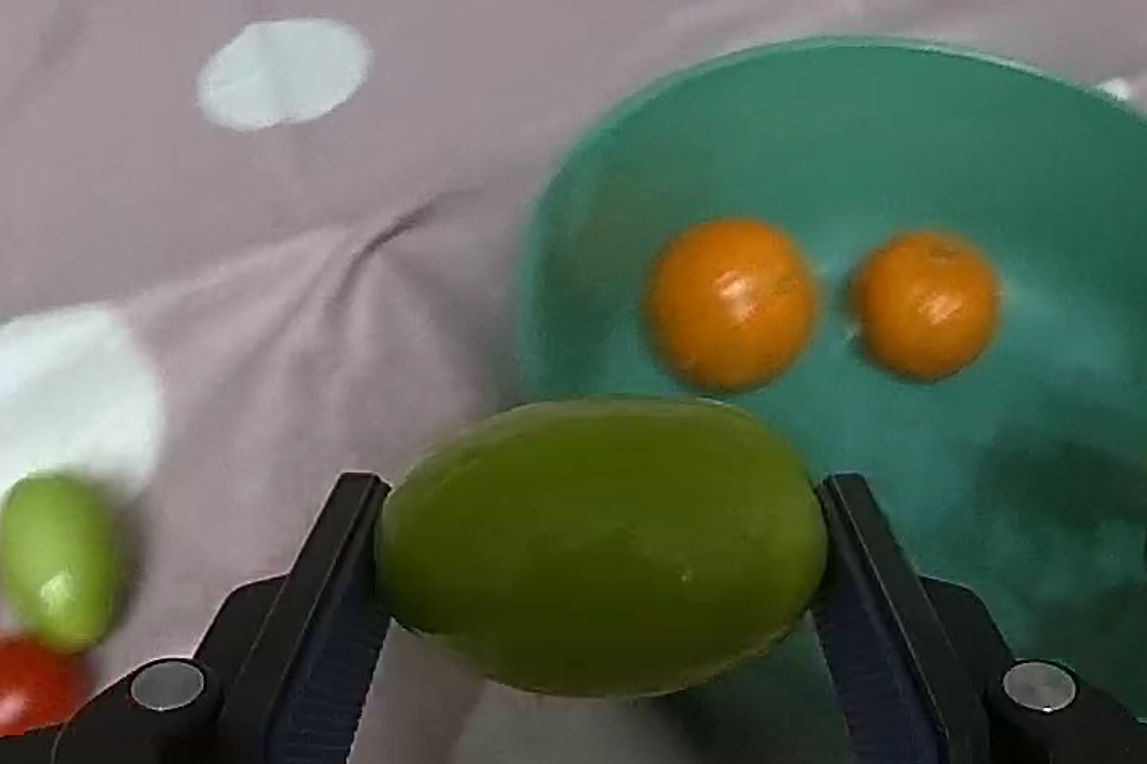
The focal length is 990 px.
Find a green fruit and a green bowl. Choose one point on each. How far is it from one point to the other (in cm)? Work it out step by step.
Green fruit: pixel (599, 545), depth ≈ 9.4 cm
Green bowl: pixel (1142, 269), depth ≈ 26.6 cm
Offset in the image plane ≈ 16.4 cm
Depth offset = 26.6 - 9.4 = 17.2 cm
Total distance = √(offset in the image plane² + depth offset²) = √(16.4² + 17.2²) = 23.8 cm
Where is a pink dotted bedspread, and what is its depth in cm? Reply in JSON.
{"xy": [84, 24], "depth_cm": 38.8}
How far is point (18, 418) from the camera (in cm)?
23.5
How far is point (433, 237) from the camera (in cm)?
27.5
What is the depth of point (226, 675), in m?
0.079
